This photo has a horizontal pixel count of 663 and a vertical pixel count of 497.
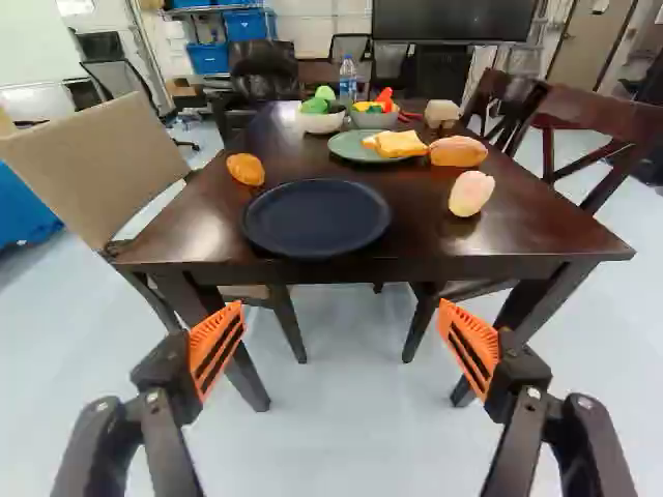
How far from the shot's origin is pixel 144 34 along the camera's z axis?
3345mm

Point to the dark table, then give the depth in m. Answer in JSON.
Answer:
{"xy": [414, 243], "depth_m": 0.380}

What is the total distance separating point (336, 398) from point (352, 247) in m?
0.733

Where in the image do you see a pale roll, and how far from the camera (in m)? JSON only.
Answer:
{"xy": [471, 193], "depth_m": 0.415}

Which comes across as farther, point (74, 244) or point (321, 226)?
point (74, 244)

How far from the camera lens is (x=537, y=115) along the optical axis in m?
0.765

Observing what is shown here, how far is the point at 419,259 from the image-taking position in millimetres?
363

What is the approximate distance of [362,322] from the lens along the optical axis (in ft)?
3.623

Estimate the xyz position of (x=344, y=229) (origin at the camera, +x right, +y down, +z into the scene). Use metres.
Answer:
(0.005, -0.046, 0.392)

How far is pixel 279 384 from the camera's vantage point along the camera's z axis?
908mm

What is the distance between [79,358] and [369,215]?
4.237 feet

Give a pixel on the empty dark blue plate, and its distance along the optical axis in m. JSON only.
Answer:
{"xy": [316, 217], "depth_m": 0.420}

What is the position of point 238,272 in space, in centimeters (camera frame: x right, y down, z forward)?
(-15.3, 2.2, 37.0)

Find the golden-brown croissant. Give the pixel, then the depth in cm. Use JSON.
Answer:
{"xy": [247, 169], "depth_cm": 52.1}

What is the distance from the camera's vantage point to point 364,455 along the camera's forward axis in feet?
2.456

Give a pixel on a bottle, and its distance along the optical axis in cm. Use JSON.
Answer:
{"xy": [349, 82], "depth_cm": 83.7}

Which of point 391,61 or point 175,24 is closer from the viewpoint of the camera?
point 175,24

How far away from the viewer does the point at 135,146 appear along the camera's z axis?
0.687 metres

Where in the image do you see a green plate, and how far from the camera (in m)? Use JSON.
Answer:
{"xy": [352, 152], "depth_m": 0.664}

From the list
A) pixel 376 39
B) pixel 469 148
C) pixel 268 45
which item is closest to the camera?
pixel 469 148

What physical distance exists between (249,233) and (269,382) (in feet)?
2.452

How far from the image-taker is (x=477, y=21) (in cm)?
270.0

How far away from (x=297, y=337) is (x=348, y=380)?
0.270 meters
